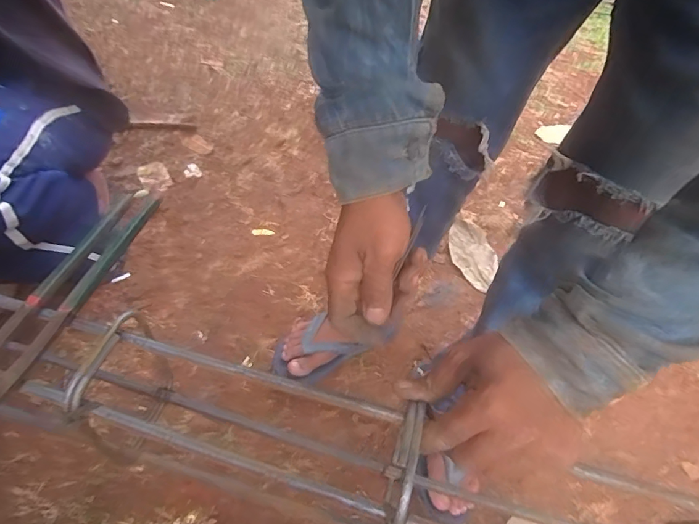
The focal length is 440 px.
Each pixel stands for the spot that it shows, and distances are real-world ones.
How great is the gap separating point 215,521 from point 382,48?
607 millimetres

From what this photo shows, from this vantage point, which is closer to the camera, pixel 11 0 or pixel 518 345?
pixel 518 345

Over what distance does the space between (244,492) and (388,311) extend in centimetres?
19.7

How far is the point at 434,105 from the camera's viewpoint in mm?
300

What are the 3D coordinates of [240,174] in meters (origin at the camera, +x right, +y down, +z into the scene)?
(-0.266, -0.213, 1.065)

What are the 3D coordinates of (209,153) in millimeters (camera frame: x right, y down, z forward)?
(-363, -281, 1124)

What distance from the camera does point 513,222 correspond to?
3.402 feet

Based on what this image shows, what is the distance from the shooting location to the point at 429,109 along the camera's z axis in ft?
0.984

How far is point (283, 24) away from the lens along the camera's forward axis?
167.5 cm

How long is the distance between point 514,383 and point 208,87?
4.382 feet

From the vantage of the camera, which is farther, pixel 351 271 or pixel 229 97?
pixel 229 97

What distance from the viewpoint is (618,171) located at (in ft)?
1.335

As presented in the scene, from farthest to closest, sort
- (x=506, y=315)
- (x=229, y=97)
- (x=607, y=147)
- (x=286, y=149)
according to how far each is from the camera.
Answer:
1. (x=229, y=97)
2. (x=286, y=149)
3. (x=506, y=315)
4. (x=607, y=147)

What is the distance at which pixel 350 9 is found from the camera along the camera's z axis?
0.933 ft

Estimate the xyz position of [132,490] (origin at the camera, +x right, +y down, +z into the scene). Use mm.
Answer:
(-304, 320, 604)

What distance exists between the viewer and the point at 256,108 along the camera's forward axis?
1.291m

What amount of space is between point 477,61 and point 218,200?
0.705 metres

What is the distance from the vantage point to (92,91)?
2.328 ft

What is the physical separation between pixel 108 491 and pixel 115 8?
180.9 cm

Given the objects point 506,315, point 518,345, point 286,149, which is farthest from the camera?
point 286,149

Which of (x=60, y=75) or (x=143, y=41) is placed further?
(x=143, y=41)

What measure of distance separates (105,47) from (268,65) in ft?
1.746

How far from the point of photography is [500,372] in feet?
0.884
